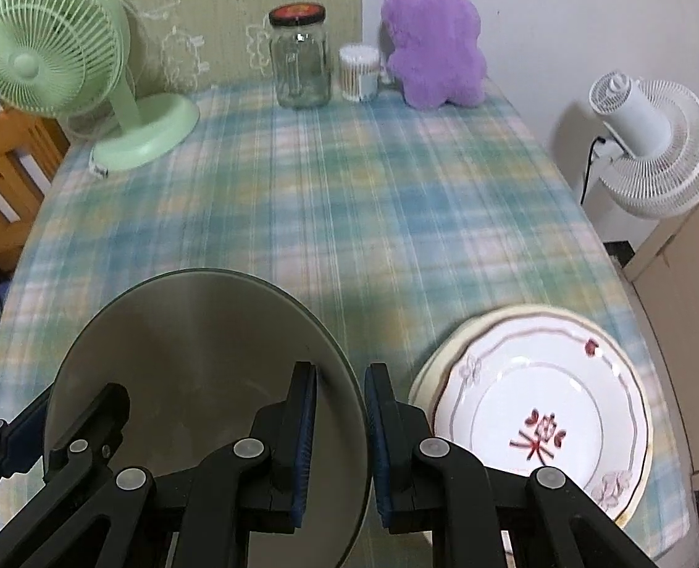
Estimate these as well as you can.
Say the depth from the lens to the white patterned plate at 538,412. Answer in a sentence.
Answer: That's 9.9 in.
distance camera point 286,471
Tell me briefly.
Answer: 2.9 in or so.
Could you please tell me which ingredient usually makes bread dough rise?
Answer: Yeast
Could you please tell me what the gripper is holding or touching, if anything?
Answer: The gripper appears to be holding a large, round, grey-brown dish-like object by its rim.
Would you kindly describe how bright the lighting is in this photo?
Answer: Fairly bright and even
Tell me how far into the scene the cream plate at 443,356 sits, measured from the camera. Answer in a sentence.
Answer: I'd estimate 10.3 in.
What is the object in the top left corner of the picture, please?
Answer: A light green electric fan
